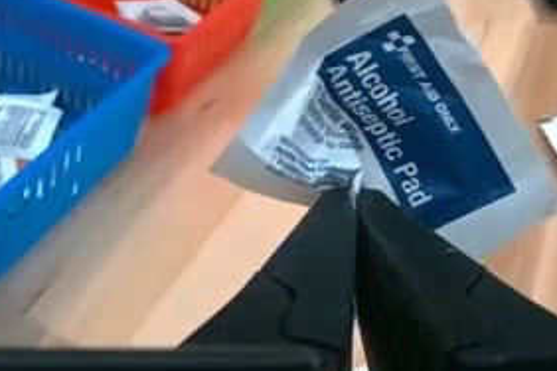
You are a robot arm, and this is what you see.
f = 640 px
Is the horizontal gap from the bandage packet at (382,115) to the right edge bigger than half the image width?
No
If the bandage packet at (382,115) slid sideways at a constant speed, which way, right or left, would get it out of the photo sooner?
Right
